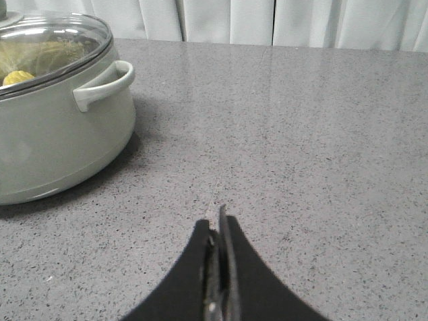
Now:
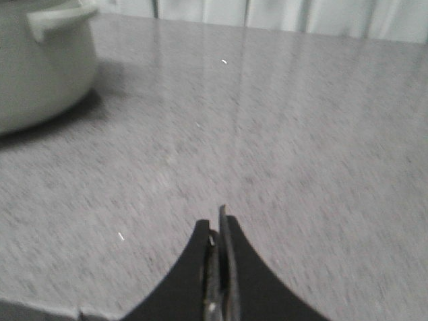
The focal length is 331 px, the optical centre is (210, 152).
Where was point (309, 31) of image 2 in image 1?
[337, 46]
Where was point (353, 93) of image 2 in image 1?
[386, 122]
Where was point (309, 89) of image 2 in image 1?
[340, 120]
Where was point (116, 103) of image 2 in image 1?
[154, 148]
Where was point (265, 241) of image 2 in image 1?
hidden
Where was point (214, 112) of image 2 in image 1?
[246, 153]
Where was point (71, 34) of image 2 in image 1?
[112, 98]
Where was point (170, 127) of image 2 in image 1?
[206, 173]
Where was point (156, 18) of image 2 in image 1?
[184, 42]
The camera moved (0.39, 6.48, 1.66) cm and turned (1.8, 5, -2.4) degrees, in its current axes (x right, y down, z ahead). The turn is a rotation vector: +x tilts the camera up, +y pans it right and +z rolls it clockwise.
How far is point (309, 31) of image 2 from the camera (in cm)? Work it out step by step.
Same point in image 1: (337, 46)
Lens distortion: small
With the camera's turn undone = (337, 46) rotated by (-1.8, -5, 2.4) degrees = (308, 65)
Disparity in y = 65 - 31 = 34 px
Pixels from centre = 65 - 152 = -87 px
Depth = (focal length * move down - pixels from centre * move ahead) / disparity = (331 * 6.48 - (-87) * 1.66) / 34 = (2144.88 - (-144.42)) / 34 = 2289.3 / 34 = 67.3 cm
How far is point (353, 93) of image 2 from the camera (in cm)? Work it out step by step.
Same point in image 1: (386, 122)
Lens distortion: small
With the camera's turn undone = (386, 122) rotated by (-1.8, -5, 2.4) degrees = (351, 140)
Disparity in y = 140 - 93 = 47 px
Pixels from centre = 140 - 152 = -12 px
Depth = (focal length * move down - pixels from centre * move ahead) / disparity = (331 * 6.48 - (-12) * 1.66) / 47 = (2144.88 - (-19.92)) / 47 = 2164.8 / 47 = 46.1 cm
